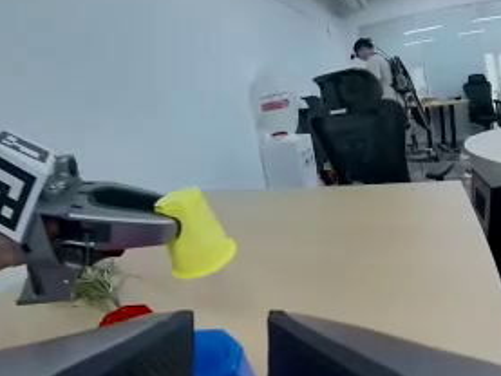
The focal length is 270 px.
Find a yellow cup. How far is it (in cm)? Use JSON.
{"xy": [203, 250], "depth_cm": 25.9}
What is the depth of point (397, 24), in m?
4.116
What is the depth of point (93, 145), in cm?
96.2
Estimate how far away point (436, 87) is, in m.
4.068
